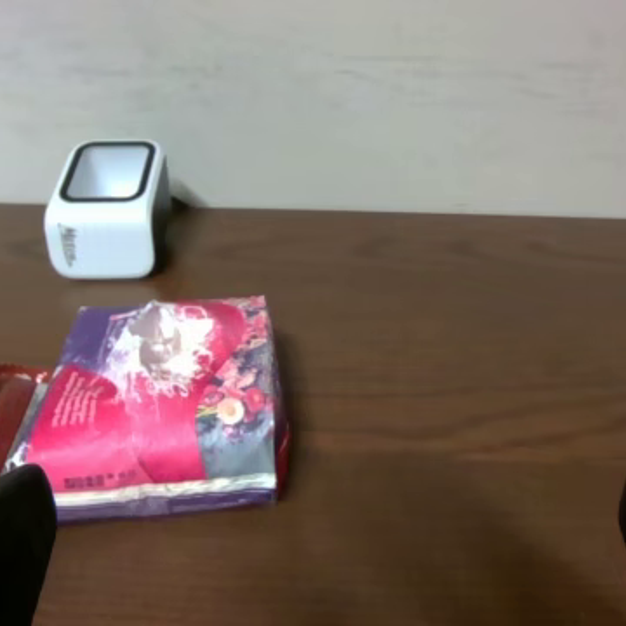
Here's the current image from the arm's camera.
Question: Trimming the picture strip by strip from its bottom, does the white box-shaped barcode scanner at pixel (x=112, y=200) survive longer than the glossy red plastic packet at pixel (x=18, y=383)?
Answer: yes

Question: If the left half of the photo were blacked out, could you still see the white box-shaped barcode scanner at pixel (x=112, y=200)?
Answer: no

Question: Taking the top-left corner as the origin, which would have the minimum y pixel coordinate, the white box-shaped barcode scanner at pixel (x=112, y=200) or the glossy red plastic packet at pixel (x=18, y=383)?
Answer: the white box-shaped barcode scanner

